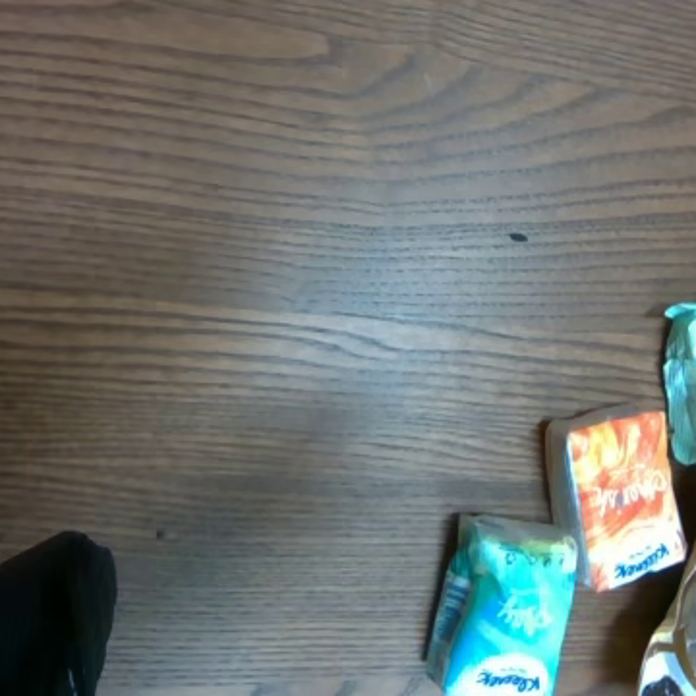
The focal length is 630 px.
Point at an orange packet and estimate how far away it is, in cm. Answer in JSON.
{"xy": [608, 464], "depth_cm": 27.6}
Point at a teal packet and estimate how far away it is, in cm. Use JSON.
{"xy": [509, 582], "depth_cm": 25.7}
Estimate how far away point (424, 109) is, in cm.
28.2
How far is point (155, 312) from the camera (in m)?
0.257
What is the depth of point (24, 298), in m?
0.246
